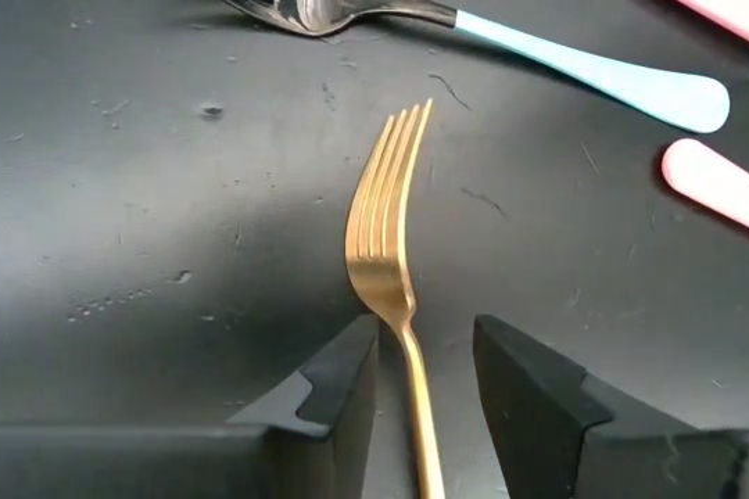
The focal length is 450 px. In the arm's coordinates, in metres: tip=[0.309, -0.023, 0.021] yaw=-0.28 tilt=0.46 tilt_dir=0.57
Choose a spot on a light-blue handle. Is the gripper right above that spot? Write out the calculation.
Light-blue handle: at (685, 99)
Going straight down, the gripper lands at: (397, 321)
Offset right in the picture: about 0.105 m
Offset up in the picture: about 0.072 m
Picture right, in the arm's axes = (cos(yaw), sin(yaw)) = (cos(-0.28), sin(-0.28)) = (0.961, -0.276)
Picture up, in the arm's axes = (-sin(yaw), cos(yaw)) = (0.276, 0.961)
Move = offset right * picture right + offset up * picture up = 0.105 * (0.961, -0.276) + 0.072 * (0.276, 0.961) = (0.121, 0.040) m
Goal = tip + move = (0.309, -0.023) + (0.121, 0.040) = (0.430, 0.017) m
Distance to move = sqrt(0.121^2 + 0.040^2) = 0.127 m
Lined up (within 0.02 m)? 0.127 >= 0.02, so no
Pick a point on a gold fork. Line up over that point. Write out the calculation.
Gold fork: at (376, 216)
Going straight down, the gripper lands at: (397, 321)
Offset right in the picture: about -0.005 m
Offset up in the picture: about 0.030 m
Picture right, in the arm's axes = (cos(yaw), sin(yaw)) = (cos(-0.28), sin(-0.28)) = (0.961, -0.276)
Picture up, in the arm's axes = (-sin(yaw), cos(yaw)) = (0.276, 0.961)
Move = offset right * picture right + offset up * picture up = -0.005 * (0.961, -0.276) + 0.030 * (0.276, 0.961) = (0.003, 0.030) m
Goal = tip + move = (0.309, -0.023) + (0.003, 0.030) = (0.312, 0.007) m
Distance to move = sqrt(0.003^2 + 0.030^2) = 0.030 m
Already lined up (within 0.02 m)? 0.030 >= 0.02, so no
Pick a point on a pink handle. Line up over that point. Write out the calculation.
Pink handle: at (701, 172)
Going straight down, the gripper lands at: (397, 321)
Offset right in the picture: about 0.108 m
Offset up in the picture: about 0.046 m
Picture right, in the arm's axes = (cos(yaw), sin(yaw)) = (cos(-0.28), sin(-0.28)) = (0.961, -0.276)
Picture up, in the arm's axes = (-sin(yaw), cos(yaw)) = (0.276, 0.961)
Move = offset right * picture right + offset up * picture up = 0.108 * (0.961, -0.276) + 0.046 * (0.276, 0.961) = (0.116, 0.014) m
Goal = tip + move = (0.309, -0.023) + (0.116, 0.014) = (0.425, -0.009) m
Distance to move = sqrt(0.116^2 + 0.014^2) = 0.117 m
Already lined up (within 0.02 m)? 0.117 >= 0.02, so no
